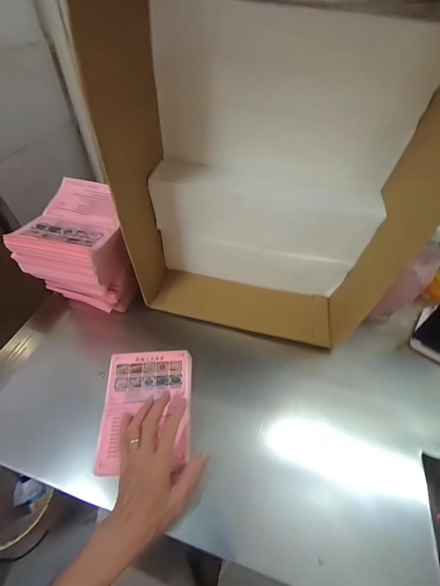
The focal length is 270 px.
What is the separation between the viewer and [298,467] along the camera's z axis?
45.0 cm

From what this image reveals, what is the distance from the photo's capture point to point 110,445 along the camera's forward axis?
370 millimetres

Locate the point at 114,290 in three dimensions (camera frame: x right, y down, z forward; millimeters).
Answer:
(-181, -4, 459)

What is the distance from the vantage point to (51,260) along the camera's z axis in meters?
0.41

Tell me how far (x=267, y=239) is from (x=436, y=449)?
0.43m

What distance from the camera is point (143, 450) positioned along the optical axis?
1.089 feet

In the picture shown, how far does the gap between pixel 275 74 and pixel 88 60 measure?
0.952 feet

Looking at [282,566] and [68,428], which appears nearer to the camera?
[282,566]

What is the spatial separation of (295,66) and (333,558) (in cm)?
71.7

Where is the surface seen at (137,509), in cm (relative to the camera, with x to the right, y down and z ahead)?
(-9.2, 24.1, 29.8)

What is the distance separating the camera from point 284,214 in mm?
497

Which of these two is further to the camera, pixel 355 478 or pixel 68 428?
pixel 68 428

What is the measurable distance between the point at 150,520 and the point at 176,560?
256 millimetres

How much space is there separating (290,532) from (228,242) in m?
0.49

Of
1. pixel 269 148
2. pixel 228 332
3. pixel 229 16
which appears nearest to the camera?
pixel 229 16

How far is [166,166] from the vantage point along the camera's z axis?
1.460 feet

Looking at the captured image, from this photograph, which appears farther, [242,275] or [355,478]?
[242,275]

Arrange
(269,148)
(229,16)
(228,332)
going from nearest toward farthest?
(229,16) → (269,148) → (228,332)

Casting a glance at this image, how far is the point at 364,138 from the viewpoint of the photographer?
0.42 meters

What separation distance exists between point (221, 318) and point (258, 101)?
38.4cm

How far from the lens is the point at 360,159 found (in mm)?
434

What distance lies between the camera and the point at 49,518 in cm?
81.0

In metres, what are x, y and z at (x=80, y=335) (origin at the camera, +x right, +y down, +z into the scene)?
(-0.301, 0.091, 0.578)
